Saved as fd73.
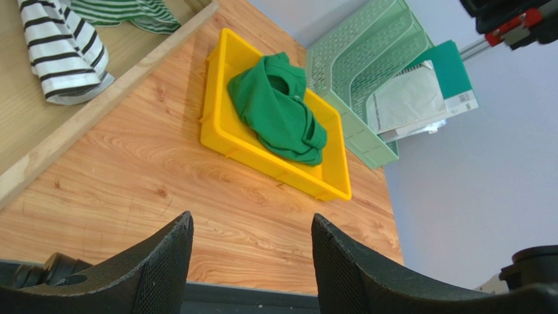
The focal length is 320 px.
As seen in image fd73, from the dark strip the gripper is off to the right.
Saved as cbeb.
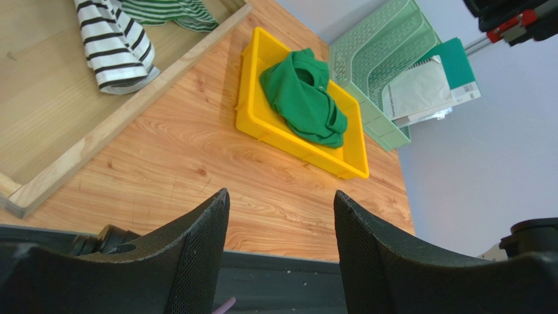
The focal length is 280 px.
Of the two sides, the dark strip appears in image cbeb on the left.
